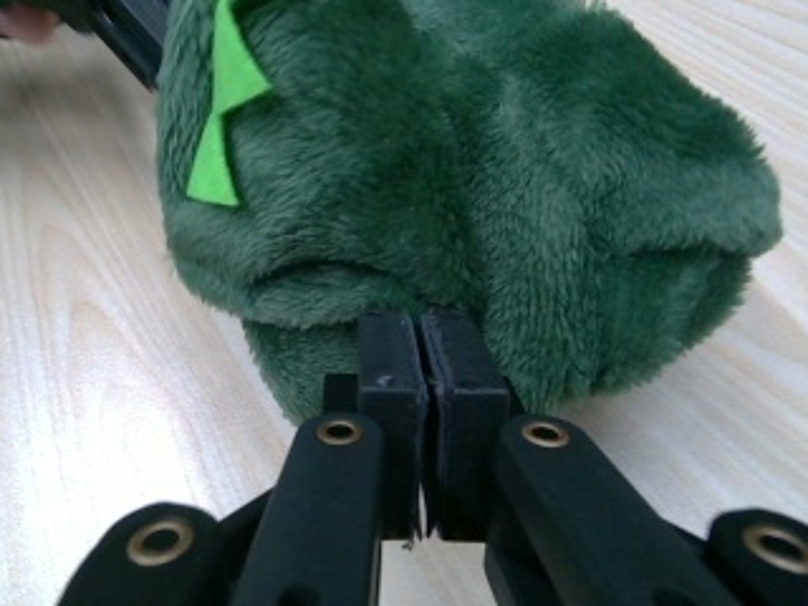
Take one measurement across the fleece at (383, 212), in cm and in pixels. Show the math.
Physical span ≈ 12.6 cm
Endpoints: (162, 212), (778, 212)
Apparent span = 778 − 162 = 616 px
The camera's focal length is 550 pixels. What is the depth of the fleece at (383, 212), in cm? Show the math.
Depth = focal length × physical span ÷ apparent span = 550 × 12.6 ÷ 616 = 11.2 cm
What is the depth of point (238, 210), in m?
0.114
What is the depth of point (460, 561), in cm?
13.1
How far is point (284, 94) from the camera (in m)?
0.108
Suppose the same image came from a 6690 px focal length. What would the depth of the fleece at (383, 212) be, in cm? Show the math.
Depth = focal length × physical span ÷ apparent span = 6690 × 12.6 ÷ 616 = 136.8 cm
